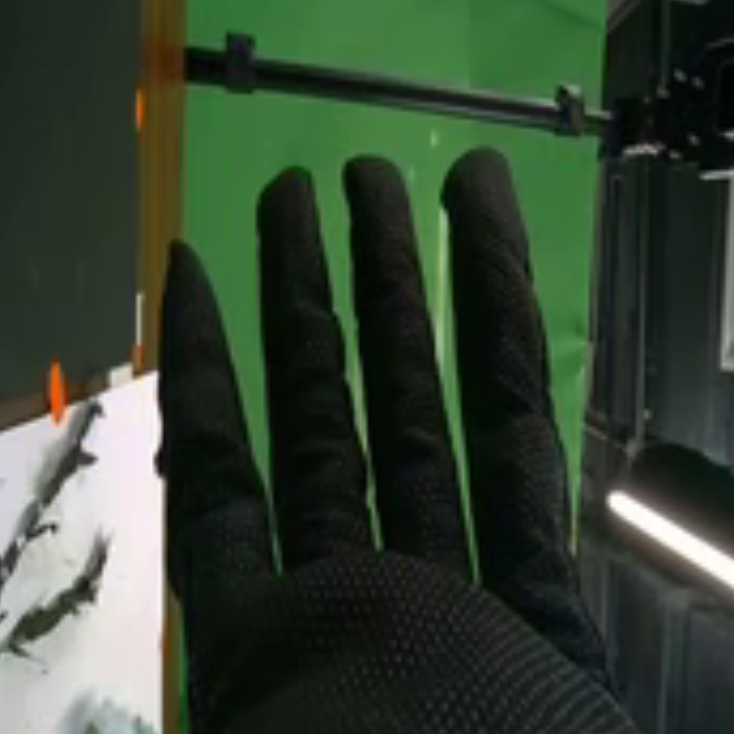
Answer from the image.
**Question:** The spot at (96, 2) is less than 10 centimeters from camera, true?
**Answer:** No

